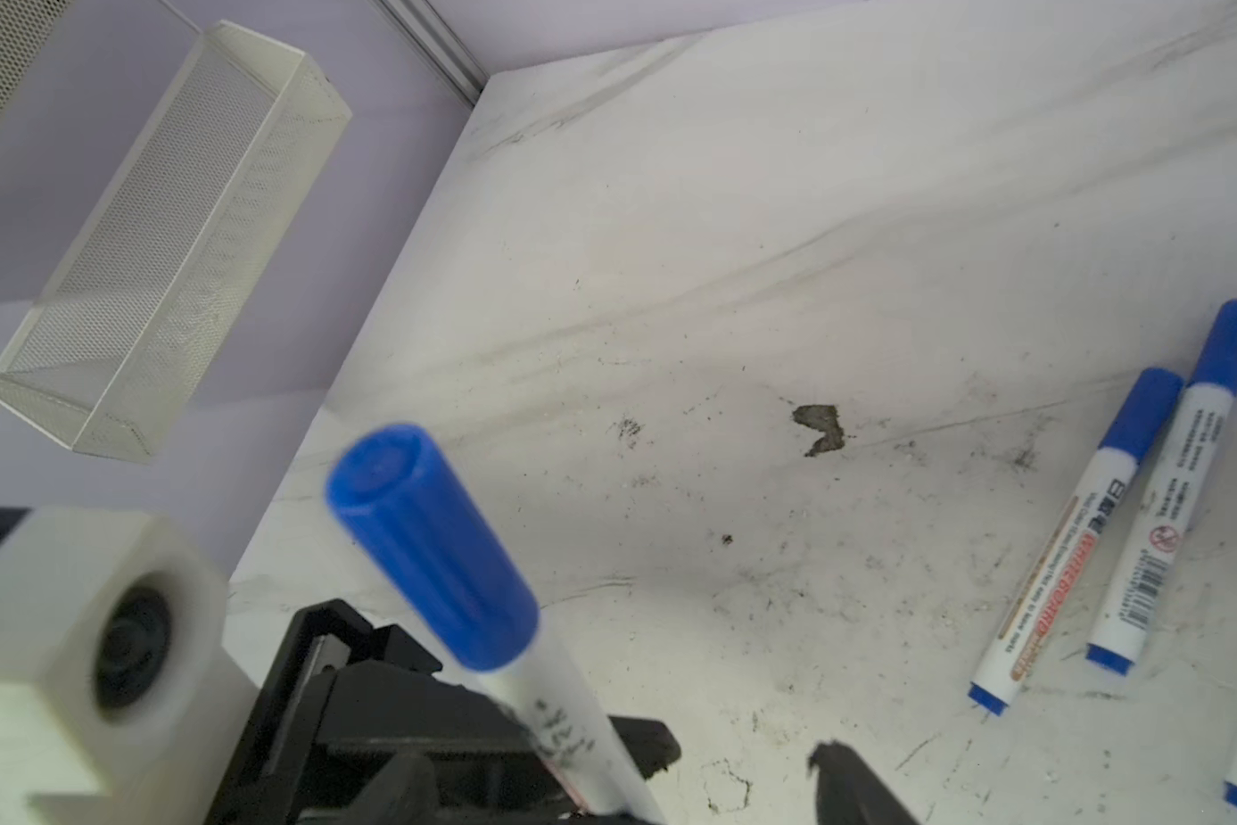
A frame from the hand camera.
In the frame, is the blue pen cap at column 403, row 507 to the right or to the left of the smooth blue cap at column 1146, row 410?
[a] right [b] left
[b] left
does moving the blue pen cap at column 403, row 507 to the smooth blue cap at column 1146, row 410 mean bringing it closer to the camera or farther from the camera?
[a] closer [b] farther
[b] farther
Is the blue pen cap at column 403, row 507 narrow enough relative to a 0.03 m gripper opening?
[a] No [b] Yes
[b] Yes
